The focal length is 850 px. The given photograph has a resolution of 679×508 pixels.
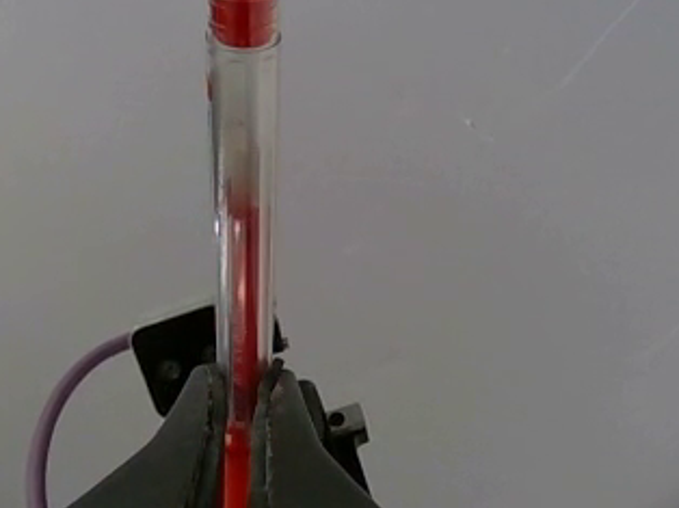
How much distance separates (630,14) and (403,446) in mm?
371

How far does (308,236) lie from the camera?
0.632 m

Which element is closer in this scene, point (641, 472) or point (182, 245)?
point (182, 245)

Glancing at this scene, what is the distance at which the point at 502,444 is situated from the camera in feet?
2.310

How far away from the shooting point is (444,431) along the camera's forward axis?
27.56 inches

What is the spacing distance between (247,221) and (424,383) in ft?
1.918

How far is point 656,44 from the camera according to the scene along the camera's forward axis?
0.575 m

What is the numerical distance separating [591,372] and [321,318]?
21.7 cm

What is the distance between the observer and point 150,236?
0.629 meters

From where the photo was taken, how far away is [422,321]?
2.164ft

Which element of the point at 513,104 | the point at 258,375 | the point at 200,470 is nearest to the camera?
the point at 200,470

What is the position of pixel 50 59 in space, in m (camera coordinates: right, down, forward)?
(-0.199, -0.134, 0.578)

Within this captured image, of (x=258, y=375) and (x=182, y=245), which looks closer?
(x=258, y=375)

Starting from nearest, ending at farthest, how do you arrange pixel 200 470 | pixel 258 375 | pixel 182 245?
1. pixel 200 470
2. pixel 258 375
3. pixel 182 245

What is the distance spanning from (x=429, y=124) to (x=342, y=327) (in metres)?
0.171

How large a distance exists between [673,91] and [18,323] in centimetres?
51.3

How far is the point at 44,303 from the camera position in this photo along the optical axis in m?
0.654

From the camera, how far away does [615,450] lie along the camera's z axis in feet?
2.311

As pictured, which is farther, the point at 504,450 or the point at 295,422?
the point at 504,450

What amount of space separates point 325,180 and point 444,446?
252mm

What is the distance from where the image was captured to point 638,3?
0.565 m

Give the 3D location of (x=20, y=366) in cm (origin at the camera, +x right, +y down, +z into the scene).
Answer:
(-26.3, 9.3, 67.8)

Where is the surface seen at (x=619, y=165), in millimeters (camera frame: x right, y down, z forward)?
(195, -61, 608)
